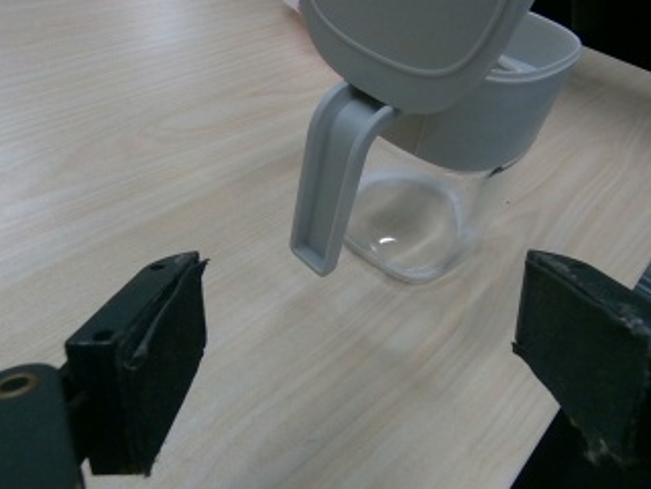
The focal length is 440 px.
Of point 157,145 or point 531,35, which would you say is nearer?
point 531,35

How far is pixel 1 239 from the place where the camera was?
0.198 meters

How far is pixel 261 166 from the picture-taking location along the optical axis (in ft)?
0.844

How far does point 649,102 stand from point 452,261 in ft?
1.021

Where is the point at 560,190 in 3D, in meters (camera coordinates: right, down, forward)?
(0.148, -0.034, 0.277)

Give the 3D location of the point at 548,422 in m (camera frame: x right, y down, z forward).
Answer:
(0.085, 0.068, 0.168)

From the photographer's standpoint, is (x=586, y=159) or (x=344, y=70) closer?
(x=344, y=70)

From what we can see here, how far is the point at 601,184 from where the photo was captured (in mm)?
287

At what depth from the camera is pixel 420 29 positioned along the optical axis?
0.114 m

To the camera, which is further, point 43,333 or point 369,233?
point 369,233

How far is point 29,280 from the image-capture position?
0.186 meters

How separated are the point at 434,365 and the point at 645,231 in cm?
17.5

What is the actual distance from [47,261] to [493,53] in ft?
0.628

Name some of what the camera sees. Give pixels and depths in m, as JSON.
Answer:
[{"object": "container", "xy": [464, 131], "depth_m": 0.147}]

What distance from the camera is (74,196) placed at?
0.223 meters

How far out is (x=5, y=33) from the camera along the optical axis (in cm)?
33.5

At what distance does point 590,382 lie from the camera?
2.93 inches

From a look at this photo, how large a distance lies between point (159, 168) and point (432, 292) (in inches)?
6.33
